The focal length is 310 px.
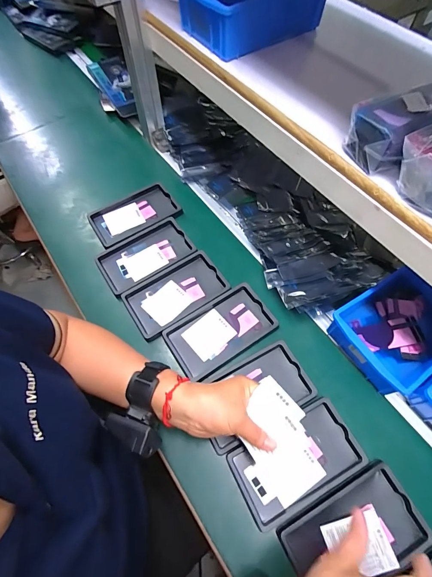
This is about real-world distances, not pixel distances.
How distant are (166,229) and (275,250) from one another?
20.6 centimetres

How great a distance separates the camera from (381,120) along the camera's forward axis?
0.982 ft

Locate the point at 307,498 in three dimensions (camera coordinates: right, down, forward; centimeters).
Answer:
(11.2, 25.7, 38.0)

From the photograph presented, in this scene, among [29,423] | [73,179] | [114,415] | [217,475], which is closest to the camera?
[29,423]

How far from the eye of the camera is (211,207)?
0.614 meters

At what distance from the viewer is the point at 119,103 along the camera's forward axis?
2.372 feet

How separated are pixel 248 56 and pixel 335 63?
0.417 feet

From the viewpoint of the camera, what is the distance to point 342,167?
348 mm

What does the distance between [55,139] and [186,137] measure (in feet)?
1.107

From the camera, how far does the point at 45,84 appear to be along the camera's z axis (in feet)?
3.144

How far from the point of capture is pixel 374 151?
30.9 centimetres

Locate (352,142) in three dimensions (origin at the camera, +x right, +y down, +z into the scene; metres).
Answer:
(0.144, -0.154, 0.327)

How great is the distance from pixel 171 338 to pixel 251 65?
41.0 cm

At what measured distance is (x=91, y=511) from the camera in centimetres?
27.0

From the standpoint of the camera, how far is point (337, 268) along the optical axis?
1.586 feet

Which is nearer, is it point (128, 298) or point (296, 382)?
point (296, 382)

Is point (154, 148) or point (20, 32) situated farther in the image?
point (20, 32)

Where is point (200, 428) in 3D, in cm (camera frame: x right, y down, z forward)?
(-1.7, 15.5, 34.6)

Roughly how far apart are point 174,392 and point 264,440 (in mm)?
113

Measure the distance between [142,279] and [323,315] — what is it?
299 mm

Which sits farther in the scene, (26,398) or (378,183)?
(378,183)

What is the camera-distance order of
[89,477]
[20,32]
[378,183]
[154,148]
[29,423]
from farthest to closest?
[20,32] > [154,148] > [378,183] > [89,477] > [29,423]

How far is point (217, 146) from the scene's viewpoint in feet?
2.098
